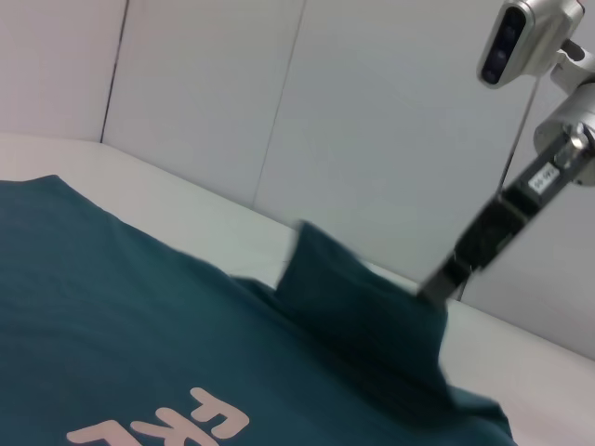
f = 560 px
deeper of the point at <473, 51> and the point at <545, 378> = point at <473, 51>
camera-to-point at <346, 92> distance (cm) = 89.0
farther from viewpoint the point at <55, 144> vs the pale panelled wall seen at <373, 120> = point at <55, 144>
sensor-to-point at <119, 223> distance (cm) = 68.4
